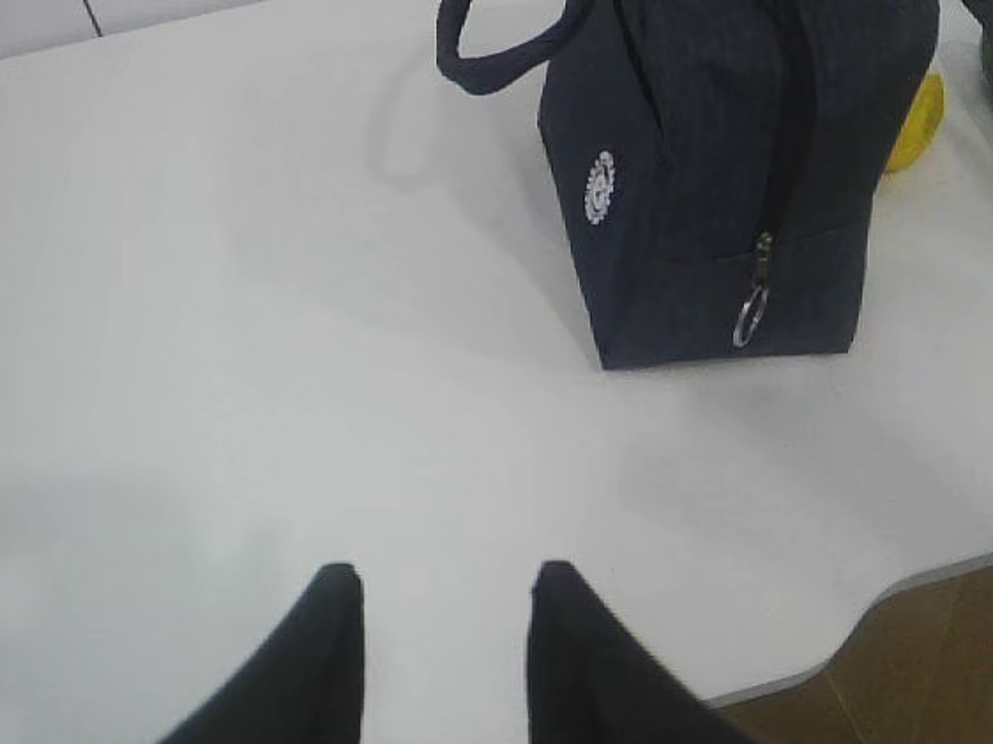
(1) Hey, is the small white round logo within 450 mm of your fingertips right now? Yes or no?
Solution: yes
